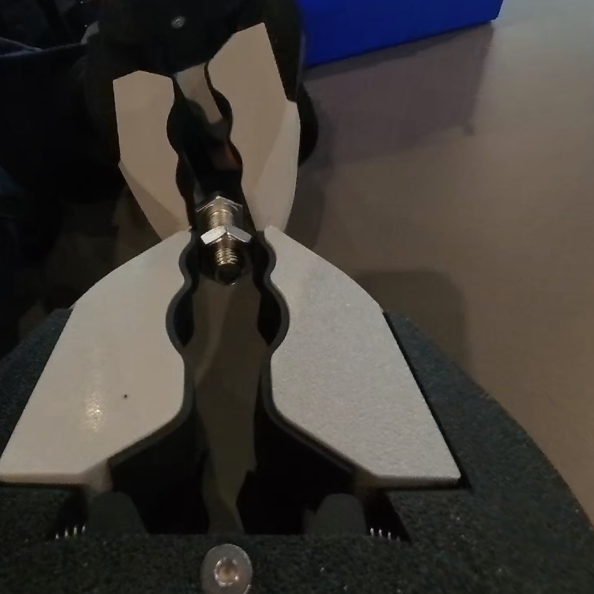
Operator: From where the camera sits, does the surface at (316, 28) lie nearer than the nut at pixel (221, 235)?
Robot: No.
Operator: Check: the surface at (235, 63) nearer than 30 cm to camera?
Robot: Yes.
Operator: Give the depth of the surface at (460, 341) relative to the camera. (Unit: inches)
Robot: 7.3 in.
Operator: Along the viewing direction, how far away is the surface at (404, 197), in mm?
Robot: 241 mm.
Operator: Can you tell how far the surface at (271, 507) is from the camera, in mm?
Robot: 153 mm.
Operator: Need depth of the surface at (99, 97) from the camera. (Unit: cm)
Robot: 16.8 cm.
